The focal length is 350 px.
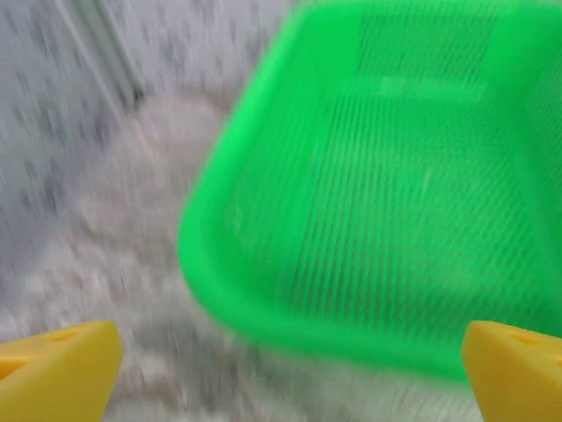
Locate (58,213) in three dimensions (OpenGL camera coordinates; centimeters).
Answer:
(-23.0, -0.2, -34.5)

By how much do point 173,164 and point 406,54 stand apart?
271 millimetres

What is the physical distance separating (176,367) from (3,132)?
0.283 metres

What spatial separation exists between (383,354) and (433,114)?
0.299 meters

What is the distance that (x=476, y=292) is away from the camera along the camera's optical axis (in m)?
0.232

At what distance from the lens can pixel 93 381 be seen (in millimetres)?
83

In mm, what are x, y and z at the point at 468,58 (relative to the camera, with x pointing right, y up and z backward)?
(186, 155, -346)

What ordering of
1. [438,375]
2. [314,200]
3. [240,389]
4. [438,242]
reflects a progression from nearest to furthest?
[438,375], [240,389], [438,242], [314,200]

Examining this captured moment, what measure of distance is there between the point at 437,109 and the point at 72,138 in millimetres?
419

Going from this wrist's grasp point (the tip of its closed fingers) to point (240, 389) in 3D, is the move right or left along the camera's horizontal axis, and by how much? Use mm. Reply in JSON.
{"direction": "left", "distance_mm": 29}

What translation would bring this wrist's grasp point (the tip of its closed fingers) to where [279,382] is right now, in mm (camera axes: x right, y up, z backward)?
(-5, -71, -119)

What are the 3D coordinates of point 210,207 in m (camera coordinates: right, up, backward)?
(-0.038, 0.002, -0.177)

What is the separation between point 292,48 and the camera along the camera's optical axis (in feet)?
0.976

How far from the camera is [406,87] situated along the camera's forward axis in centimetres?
37.8

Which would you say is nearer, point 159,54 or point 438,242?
point 438,242

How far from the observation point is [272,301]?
0.788 feet

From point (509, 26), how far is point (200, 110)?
0.338m

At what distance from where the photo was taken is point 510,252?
0.249m

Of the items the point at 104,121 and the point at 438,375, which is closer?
the point at 438,375

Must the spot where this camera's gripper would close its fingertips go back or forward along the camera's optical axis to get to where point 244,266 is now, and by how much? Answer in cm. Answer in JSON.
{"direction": "forward", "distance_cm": 12.5}

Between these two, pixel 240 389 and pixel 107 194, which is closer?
pixel 240 389

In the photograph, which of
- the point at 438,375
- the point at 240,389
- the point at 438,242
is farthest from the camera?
the point at 438,242

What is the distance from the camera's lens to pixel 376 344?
0.136m

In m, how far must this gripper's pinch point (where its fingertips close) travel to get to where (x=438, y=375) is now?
0.077

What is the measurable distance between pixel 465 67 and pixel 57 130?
0.448m

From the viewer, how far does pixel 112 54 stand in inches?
17.31

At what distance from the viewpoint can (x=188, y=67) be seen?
0.459 m
